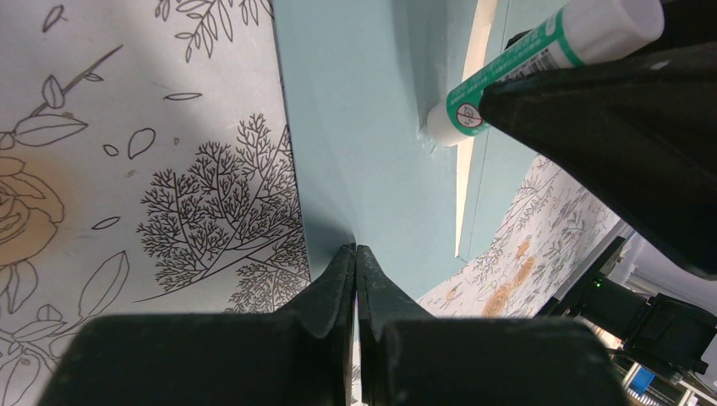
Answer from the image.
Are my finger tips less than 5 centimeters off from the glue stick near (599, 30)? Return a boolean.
false
